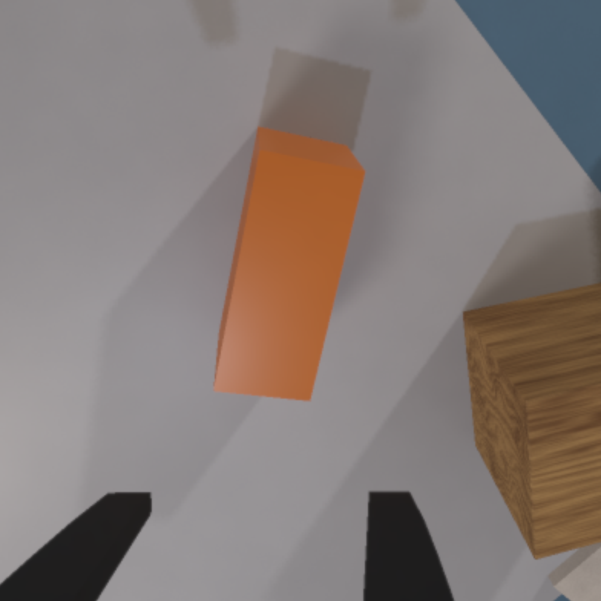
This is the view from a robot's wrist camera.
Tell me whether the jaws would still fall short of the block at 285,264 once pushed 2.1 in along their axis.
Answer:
Yes.
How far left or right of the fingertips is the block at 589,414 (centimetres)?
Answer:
Right: 7.8 cm.
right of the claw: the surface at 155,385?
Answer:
No.
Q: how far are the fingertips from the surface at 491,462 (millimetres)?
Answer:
About 141 mm.
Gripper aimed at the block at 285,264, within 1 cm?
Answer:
No.
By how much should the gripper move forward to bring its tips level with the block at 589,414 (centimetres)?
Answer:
About 7.4 cm.
